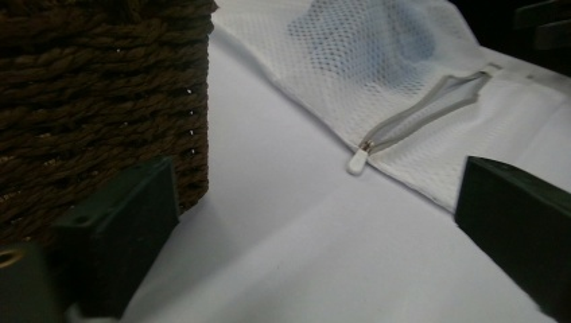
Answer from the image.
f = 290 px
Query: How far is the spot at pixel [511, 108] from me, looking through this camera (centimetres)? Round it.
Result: Approximately 29 centimetres.
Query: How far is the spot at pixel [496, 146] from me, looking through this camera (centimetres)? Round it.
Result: Approximately 25 centimetres.
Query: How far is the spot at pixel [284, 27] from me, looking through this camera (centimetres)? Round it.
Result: Approximately 37 centimetres.
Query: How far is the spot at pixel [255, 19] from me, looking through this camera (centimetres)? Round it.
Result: Approximately 38 centimetres.
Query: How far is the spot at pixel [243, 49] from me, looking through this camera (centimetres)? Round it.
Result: Approximately 32 centimetres.
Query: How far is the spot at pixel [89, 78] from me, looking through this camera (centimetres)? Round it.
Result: Approximately 9 centimetres.
